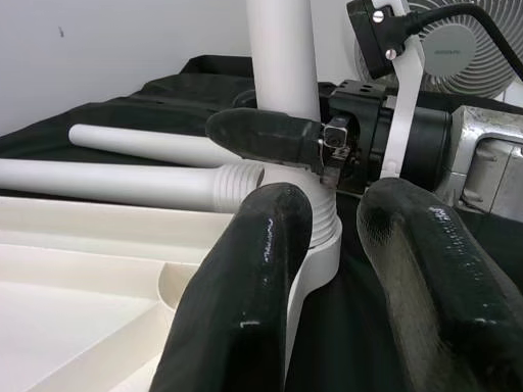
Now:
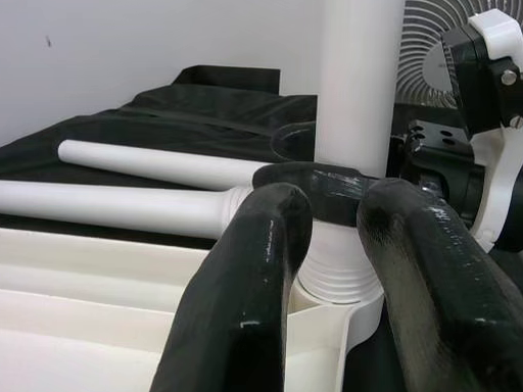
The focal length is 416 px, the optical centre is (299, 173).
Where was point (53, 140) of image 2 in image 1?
[65, 125]
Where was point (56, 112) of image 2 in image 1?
[70, 100]
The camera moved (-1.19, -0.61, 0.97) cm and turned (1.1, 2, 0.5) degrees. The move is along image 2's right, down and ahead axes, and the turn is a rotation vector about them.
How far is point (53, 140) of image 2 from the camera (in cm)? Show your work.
Match in image 1: (65, 125)
Lens distortion: small
With the camera's turn undone = (65, 125) rotated by (-1.1, -2, -0.5) degrees = (46, 134)
Disparity in x = 46 - 53 = -7 px, too small to triangulate
Depth: about 45.6 cm
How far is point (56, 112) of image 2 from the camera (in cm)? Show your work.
Match in image 1: (70, 100)
Lens distortion: small
With the camera's turn undone = (70, 100) rotated by (-1.1, -2, -0.5) degrees = (51, 109)
Disparity in x = 51 - 56 = -5 px, too small to triangulate
Depth: about 55.5 cm
